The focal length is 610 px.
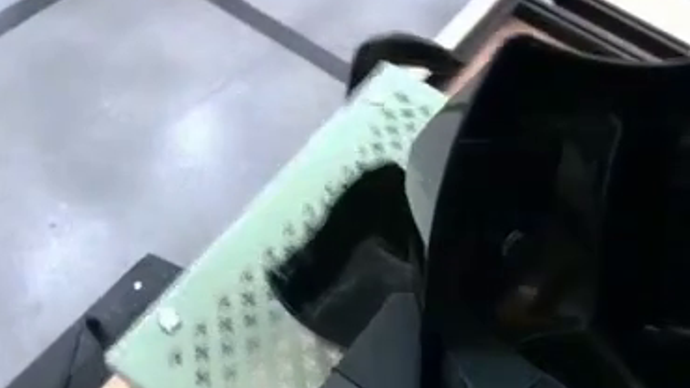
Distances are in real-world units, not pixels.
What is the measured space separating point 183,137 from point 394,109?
1.268 m

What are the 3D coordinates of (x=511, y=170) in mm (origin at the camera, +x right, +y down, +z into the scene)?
(36, -5, 128)

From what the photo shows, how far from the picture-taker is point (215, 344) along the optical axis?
0.268 metres

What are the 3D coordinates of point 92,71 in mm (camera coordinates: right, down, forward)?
(-662, -319, 1630)

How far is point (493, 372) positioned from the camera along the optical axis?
0.073m

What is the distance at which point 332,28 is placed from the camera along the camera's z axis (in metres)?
1.831

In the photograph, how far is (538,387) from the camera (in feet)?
0.227

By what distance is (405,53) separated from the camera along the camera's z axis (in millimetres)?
546

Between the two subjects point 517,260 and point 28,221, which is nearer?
point 517,260

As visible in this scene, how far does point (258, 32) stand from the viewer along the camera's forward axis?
178.0 centimetres

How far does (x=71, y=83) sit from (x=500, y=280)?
65.61 inches

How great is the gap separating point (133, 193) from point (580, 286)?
4.607 ft

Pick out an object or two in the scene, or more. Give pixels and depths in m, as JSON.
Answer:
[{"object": "glossy black square plate", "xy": [614, 237], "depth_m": 0.137}]

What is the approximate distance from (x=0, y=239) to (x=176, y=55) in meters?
0.664

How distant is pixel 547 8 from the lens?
635mm

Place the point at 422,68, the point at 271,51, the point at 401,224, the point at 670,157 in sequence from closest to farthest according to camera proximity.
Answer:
the point at 670,157, the point at 401,224, the point at 422,68, the point at 271,51

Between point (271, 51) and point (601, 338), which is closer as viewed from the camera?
point (601, 338)

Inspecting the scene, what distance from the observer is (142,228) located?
1385mm
